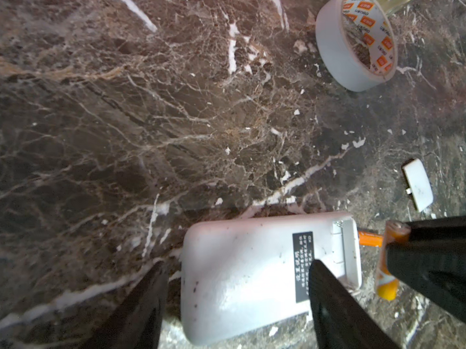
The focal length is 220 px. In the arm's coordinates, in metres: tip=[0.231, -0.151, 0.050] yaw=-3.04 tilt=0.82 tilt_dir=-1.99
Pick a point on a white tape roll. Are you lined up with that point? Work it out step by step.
White tape roll: pixel (353, 3)
Where the gripper would land if it went straight down: (213, 260)
Error right in the image ≈ 0.148 m
Error up in the image ≈ 0.211 m
Image right, in the arm's axes = (cos(yaw), sin(yaw)) = (cos(-3.04), sin(-3.04)) = (-0.995, -0.101)
Image up, in the arm's axes = (-sin(yaw), cos(yaw)) = (0.101, -0.995)
Move = error right × image right + error up × image up = 0.148 × (-0.995, -0.101) + 0.211 × (0.101, -0.995) = (-0.126, -0.225) m
Goal = tip + move = (0.231, -0.151) + (-0.126, -0.225) = (0.105, -0.376) m
Length of the move = √((-0.126)² + (-0.225)²) = 0.258 m
Lined up (within 0.02 m)? 0.258 ≥ 0.02, so no
